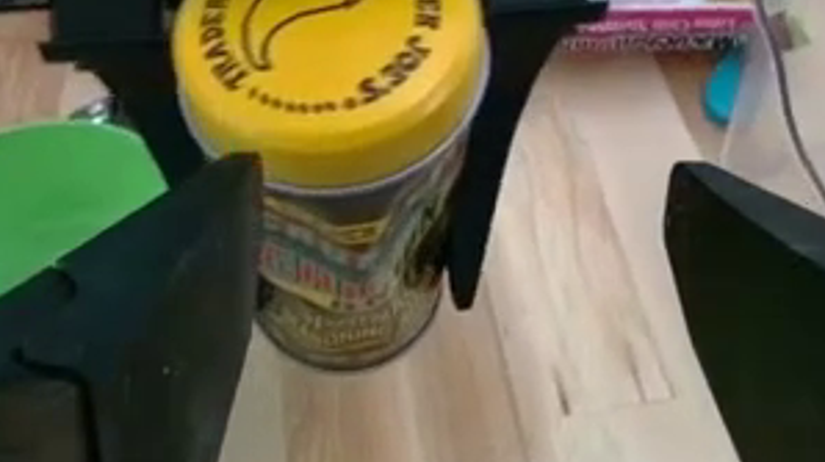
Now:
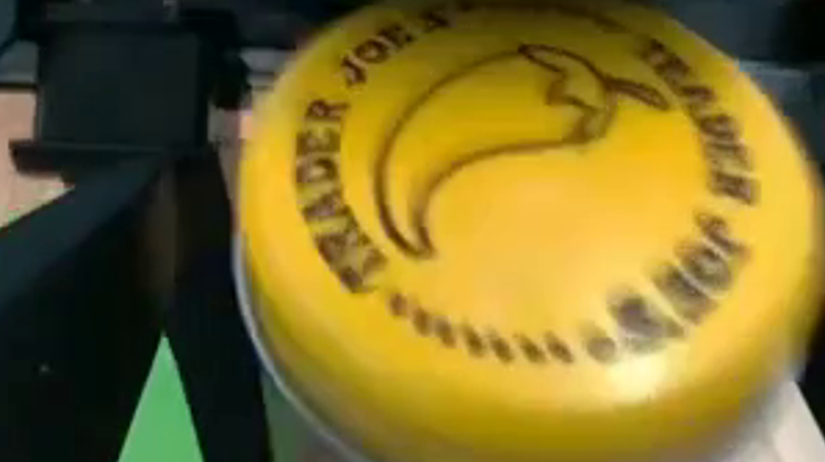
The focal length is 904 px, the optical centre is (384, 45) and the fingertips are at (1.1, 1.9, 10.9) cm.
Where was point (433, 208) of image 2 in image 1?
[272, 45]
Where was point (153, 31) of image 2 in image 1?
out of view
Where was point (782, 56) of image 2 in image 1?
out of view
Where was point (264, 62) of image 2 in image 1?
out of view
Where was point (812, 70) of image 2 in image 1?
out of view
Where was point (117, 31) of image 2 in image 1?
out of view
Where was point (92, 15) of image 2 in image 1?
out of view
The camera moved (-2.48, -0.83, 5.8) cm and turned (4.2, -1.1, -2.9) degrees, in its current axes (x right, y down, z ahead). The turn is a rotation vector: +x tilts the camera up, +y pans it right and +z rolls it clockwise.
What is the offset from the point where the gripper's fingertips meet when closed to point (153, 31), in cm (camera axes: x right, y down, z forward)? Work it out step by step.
Same point in image 1: out of view, so can't triangulate
Estimated depth ≈ 12.7 cm
Right of the camera = (x - centre x) × depth / focal length = (153 - 384) × 12.7 / 904 = -3.2 cm
Down from the camera = (y - centre y) × depth / focal length = (31 - 45) × 12.7 / 904 = -0.2 cm
Offset = (right, down, depth) - fingertips = (-3.2, -0.2, 12.7) - (1.1, 1.9, 10.9) = (-4.3, -2.1, 1.8) cm
Would the fingertips close on that exact spot? no
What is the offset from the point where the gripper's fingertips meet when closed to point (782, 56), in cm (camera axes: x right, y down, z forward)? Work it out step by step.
Same point in image 1: out of view, so can't triangulate
Estimated depth ≈ 14.0 cm
Right of the camera = (x - centre x) × depth / focal length = (782 - 384) × 14.0 / 904 = 6.2 cm
Down from the camera = (y - centre y) × depth / focal length = (56 - 45) × 14.0 / 904 = 0.2 cm
Offset = (right, down, depth) - fingertips = (6.2, 0.2, 14.0) - (1.1, 1.9, 10.9) = (5.1, -1.7, 3.1) cm
Would the fingertips close on that exact spot? no
